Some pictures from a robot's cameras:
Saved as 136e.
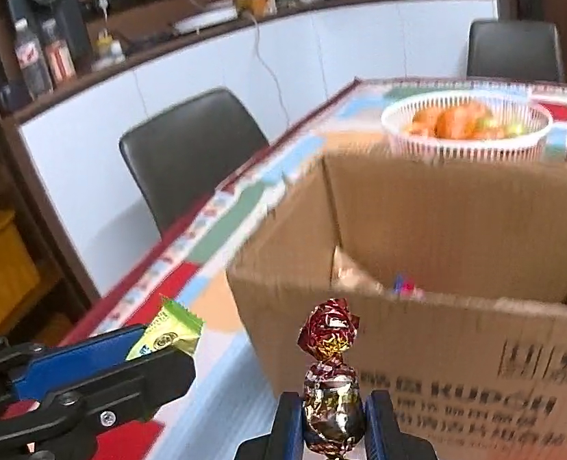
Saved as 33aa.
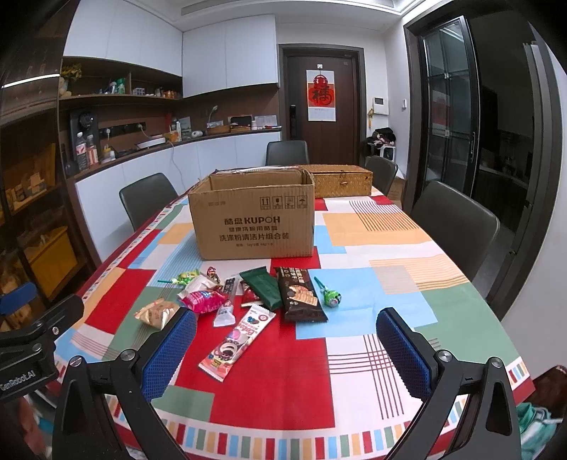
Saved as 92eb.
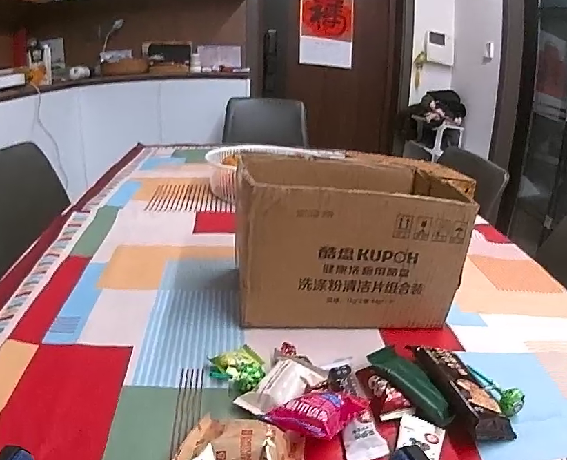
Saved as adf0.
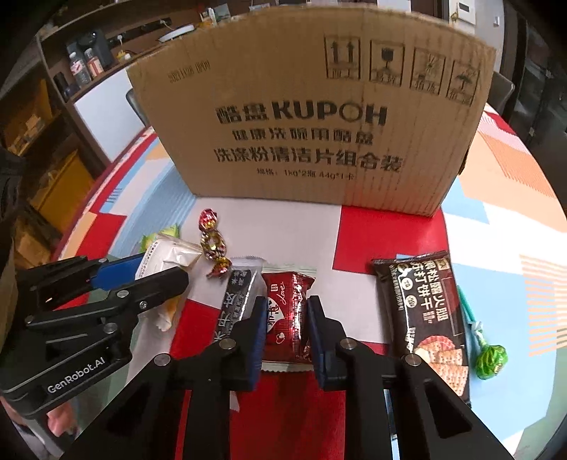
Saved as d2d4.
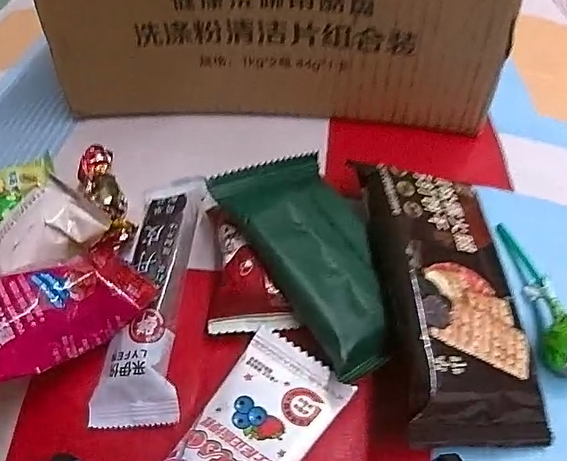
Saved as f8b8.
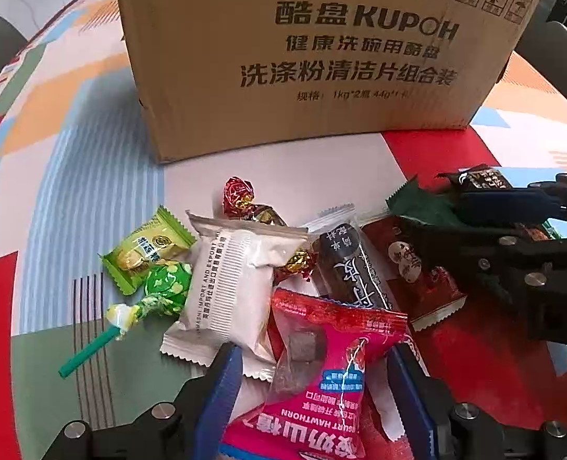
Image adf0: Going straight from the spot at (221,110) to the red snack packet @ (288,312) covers 12.4 cm.
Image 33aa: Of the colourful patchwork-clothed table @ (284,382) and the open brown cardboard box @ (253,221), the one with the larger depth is the open brown cardboard box.
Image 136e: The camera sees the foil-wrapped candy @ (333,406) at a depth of 9.8 cm.
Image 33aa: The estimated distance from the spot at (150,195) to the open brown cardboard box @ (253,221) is 87.7 cm.
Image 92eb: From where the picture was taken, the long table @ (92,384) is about 31.5 cm away.
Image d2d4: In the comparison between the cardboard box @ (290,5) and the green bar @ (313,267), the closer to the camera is the green bar.
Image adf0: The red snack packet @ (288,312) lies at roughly 10.4 cm from the camera.
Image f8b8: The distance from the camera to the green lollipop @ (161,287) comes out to 12.1 cm.
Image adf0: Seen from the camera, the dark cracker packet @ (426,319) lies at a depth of 10.5 cm.
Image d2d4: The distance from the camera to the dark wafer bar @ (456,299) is 15.8 cm.
